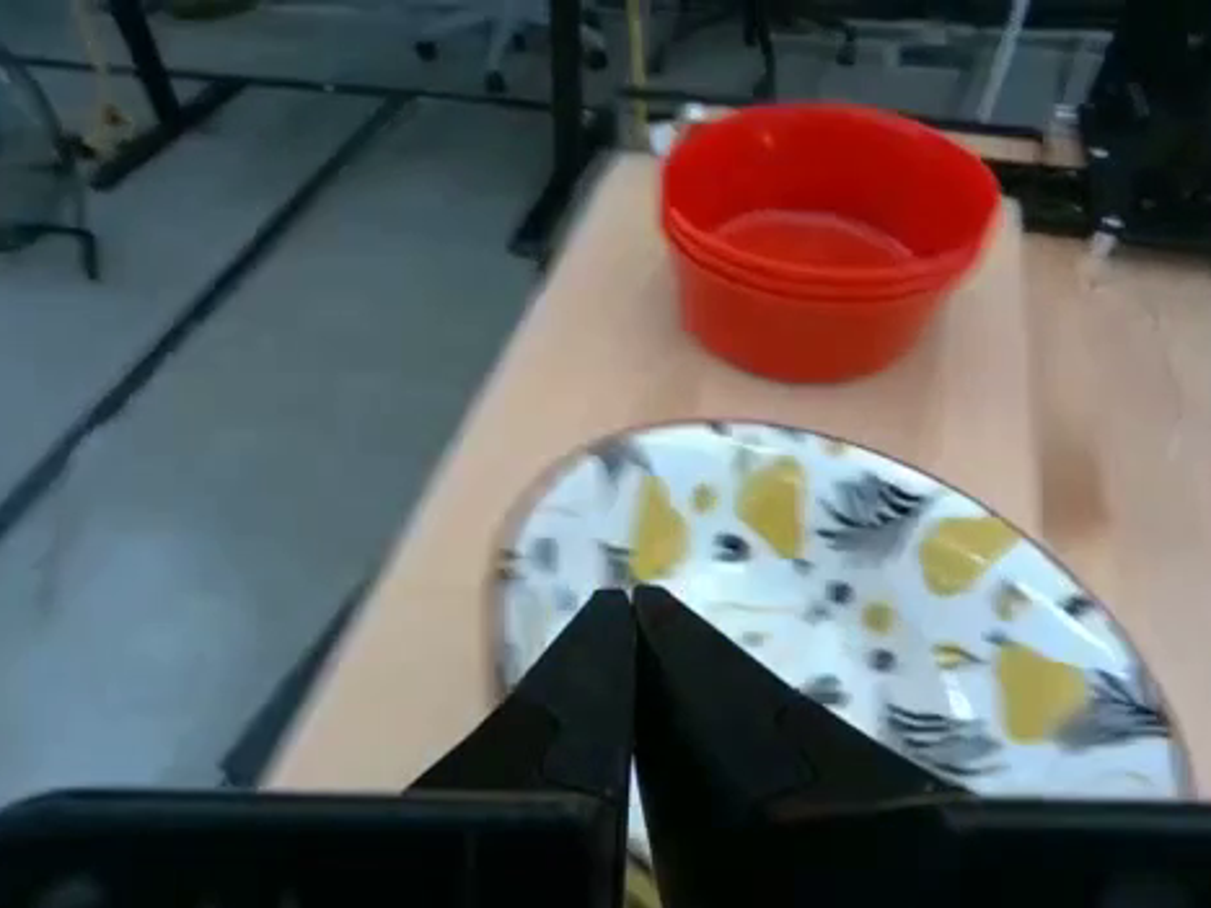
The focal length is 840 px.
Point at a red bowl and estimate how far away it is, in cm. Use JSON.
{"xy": [824, 192], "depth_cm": 35.7}
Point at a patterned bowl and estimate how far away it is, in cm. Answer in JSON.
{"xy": [860, 572], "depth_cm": 19.7}
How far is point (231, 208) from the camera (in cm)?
246.9
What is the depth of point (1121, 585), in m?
0.424
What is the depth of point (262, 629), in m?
1.470
